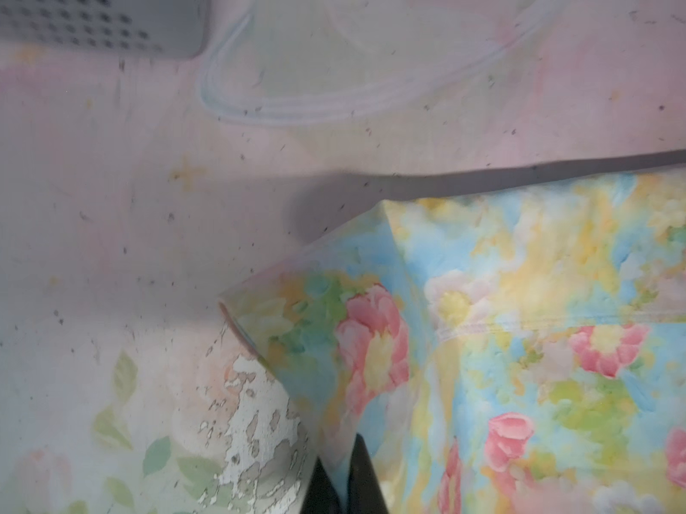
- the spot at pixel column 641, row 444 depth from viewpoint: 18.2 cm
- the spot at pixel column 152, row 76 depth from viewpoint: 20.1 cm
- the spot at pixel column 506, row 275 depth from viewpoint: 18.2 cm
